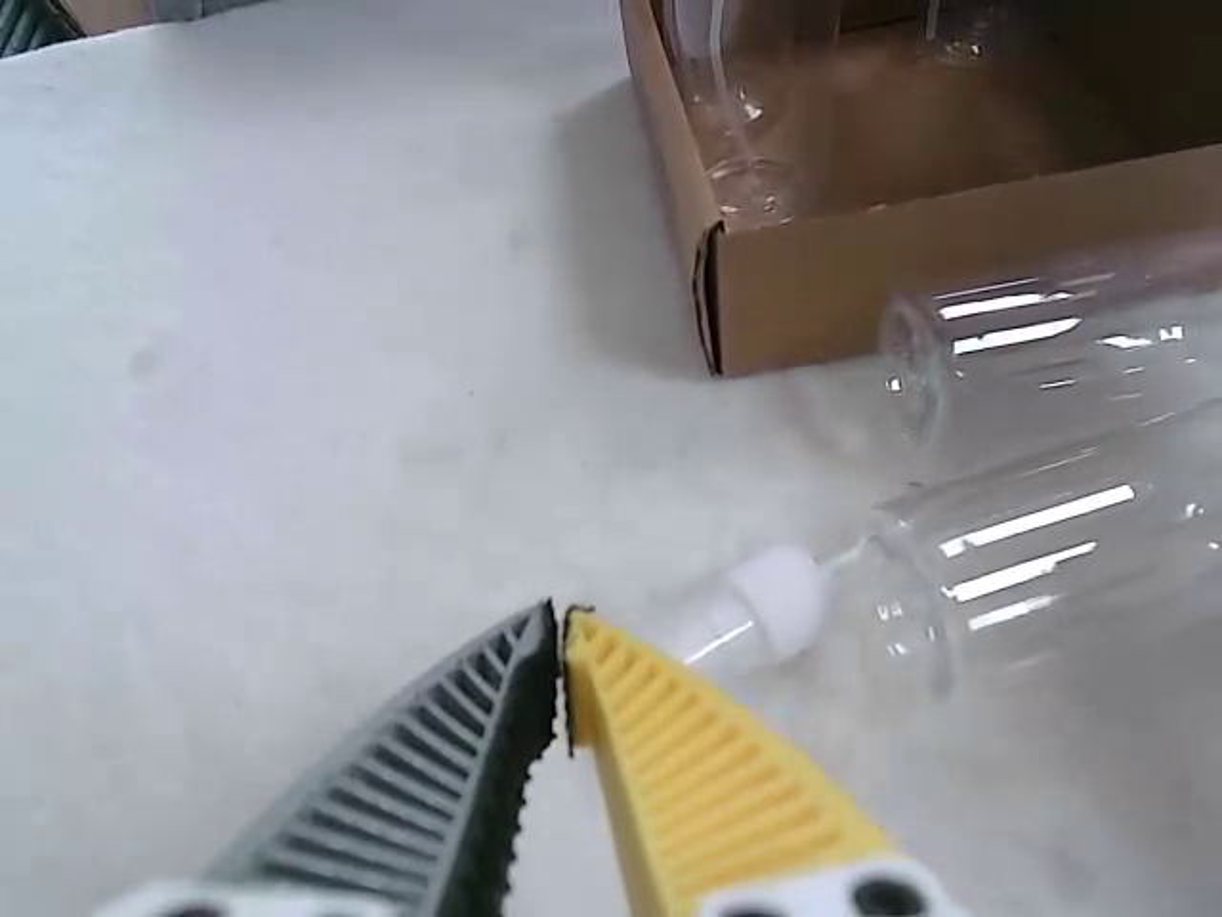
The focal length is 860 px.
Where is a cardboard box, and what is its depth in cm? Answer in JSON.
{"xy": [1127, 142], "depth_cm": 32.4}
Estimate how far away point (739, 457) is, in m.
0.261
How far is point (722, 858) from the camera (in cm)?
8.5
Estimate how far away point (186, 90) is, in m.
0.419
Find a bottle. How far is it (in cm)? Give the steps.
Location: (1062, 352)
Edge pixels: (1043, 267), (1082, 436)
Size in the image = √((1082 - 1043)² + (436 - 267)²) = 173 px
Physical size ≈ 5.4 cm
Depth = focal length · physical size / size in the image = 860 · 5.4 / 173 = 26.8 cm
